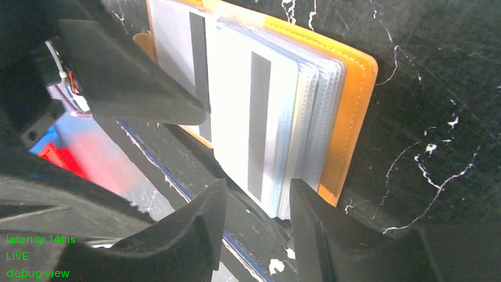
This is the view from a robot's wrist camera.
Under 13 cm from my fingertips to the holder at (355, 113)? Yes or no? yes
